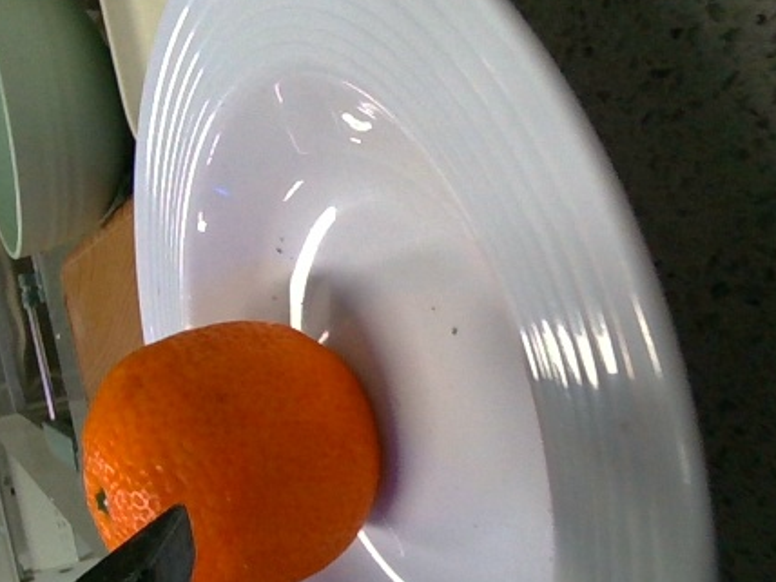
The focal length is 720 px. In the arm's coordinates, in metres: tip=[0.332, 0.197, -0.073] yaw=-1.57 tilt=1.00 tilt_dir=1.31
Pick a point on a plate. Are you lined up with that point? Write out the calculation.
Plate: at (372, 167)
Going straight down, the gripper lands at: (645, 464)
Error right in the picture ≈ -0.071 m
Error up in the picture ≈ 0.045 m
Picture right, in the arm's axes = (cos(yaw), sin(yaw)) = (cos(-1.57), sin(-1.57)) = (0.001, -1.000)
Picture up, in the arm's axes = (-sin(yaw), cos(yaw)) = (1.000, 0.001)
Move = error right × picture right + error up × picture up = -0.071 × (0.001, -1.000) + 0.045 × (1.000, 0.001) = (0.045, 0.071) m
Target = tip + move = (0.332, 0.197) + (0.045, 0.071) = (0.377, 0.268) m
Distance to move = √(0.045² + 0.071²) = 0.084 m
Lined up (within 0.02 m)? 0.084 ≥ 0.02, so no
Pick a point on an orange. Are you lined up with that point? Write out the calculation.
Orange: at (240, 425)
Going straight down, the gripper lands at: (645, 464)
Error right in the picture ≈ -0.072 m
Error up in the picture ≈ -0.009 m (measured parallel to the ground, though from here the point appears above the landing spot)
Picture right, in the arm's axes = (cos(yaw), sin(yaw)) = (cos(-1.57), sin(-1.57)) = (0.001, -1.000)
Picture up, in the arm's axes = (-sin(yaw), cos(yaw)) = (1.000, 0.001)
Move = error right × picture right + error up × picture up = -0.072 × (0.001, -1.000) + (-0.009) × (1.000, 0.001) = (-0.009, 0.072) m
Target = tip + move = (0.332, 0.197) + (-0.009, 0.072) = (0.323, 0.269) m
Distance to move = √((-0.009)² + 0.072²) = 0.073 m
Lined up (within 0.02 m)? 0.073 ≥ 0.02, so no
